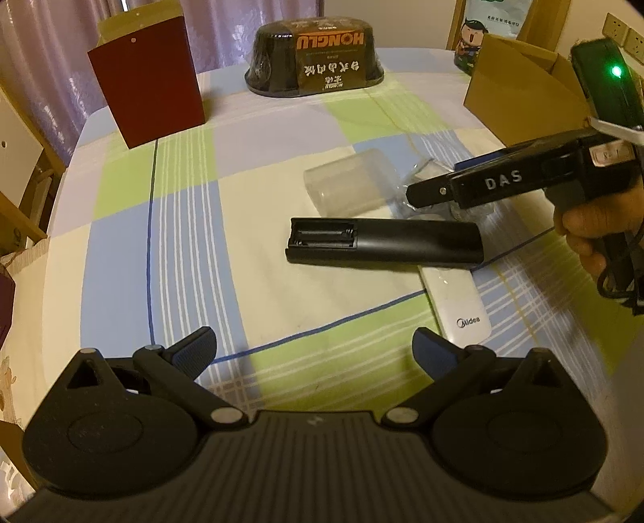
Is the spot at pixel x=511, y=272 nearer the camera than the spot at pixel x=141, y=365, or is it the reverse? The spot at pixel x=141, y=365 is closer.
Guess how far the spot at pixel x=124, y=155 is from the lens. Somewhere near 29.8 cm.
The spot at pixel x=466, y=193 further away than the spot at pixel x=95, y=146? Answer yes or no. no
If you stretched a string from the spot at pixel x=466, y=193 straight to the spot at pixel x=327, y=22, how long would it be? Approximately 33.1 cm.
